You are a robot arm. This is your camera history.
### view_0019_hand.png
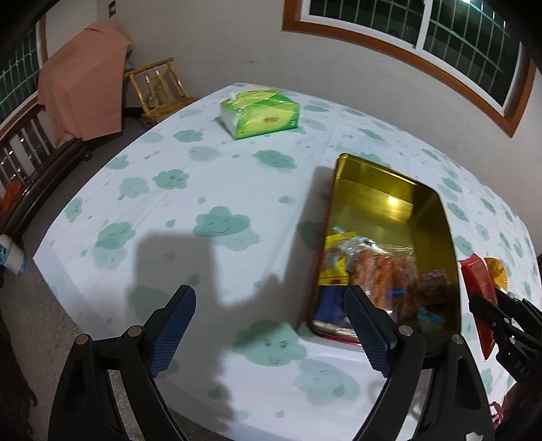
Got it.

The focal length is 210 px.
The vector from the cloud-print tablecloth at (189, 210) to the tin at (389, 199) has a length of 29 cm.
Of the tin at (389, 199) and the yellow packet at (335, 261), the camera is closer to the yellow packet.
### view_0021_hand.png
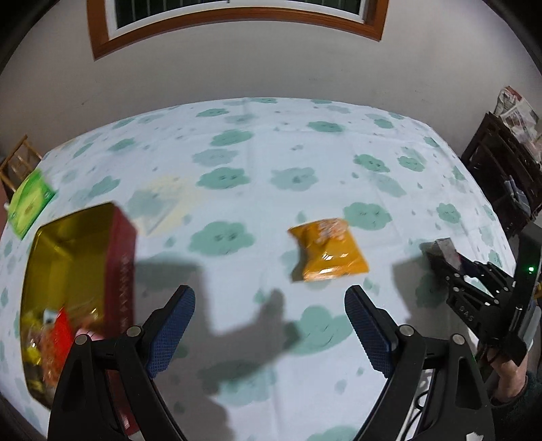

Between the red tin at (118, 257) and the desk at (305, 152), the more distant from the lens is the desk.
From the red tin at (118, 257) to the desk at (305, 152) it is 29 cm.
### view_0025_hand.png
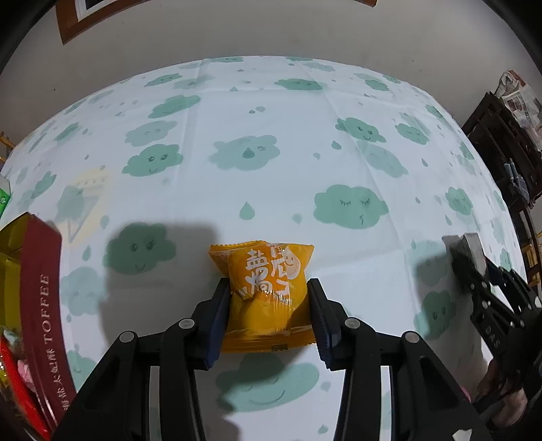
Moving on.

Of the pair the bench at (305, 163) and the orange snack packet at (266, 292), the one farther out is the bench.
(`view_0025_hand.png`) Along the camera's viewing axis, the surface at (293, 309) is 9 cm out.
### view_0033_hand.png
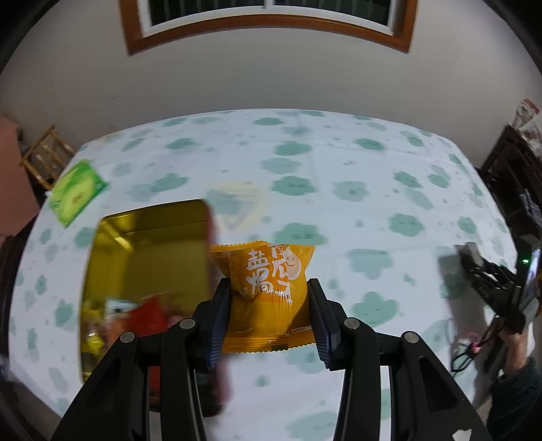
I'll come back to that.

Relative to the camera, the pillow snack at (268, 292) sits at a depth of 9 cm.
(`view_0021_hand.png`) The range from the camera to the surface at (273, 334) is 17 cm.
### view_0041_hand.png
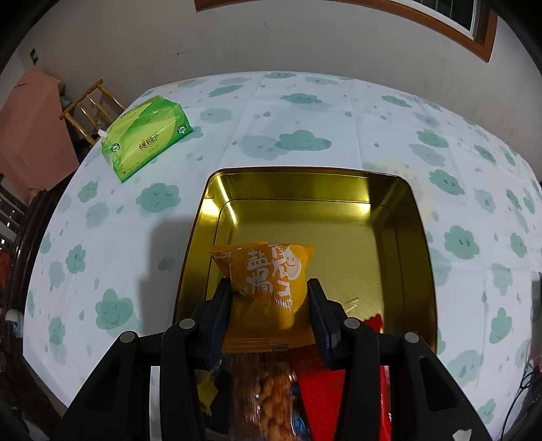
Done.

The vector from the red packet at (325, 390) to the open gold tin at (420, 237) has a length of 13 cm.
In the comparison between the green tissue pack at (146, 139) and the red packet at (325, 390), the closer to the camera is the red packet.
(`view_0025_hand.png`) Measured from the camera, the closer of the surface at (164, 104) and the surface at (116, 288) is the surface at (116, 288).
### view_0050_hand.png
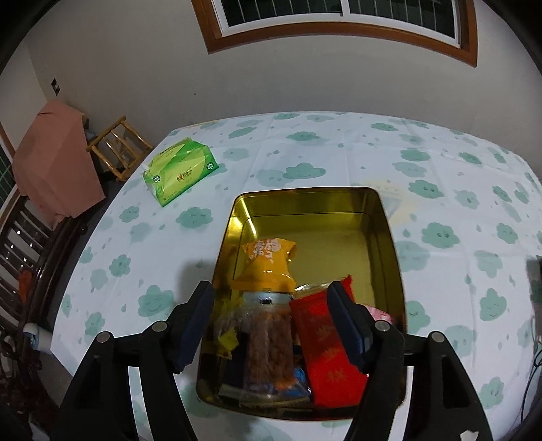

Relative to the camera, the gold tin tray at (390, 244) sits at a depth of 19 cm.
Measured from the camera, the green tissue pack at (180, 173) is 34 cm away.
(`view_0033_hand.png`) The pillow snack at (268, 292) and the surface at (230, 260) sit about 3 cm from each other.
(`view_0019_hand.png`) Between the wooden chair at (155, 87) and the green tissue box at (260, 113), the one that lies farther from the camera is the wooden chair.
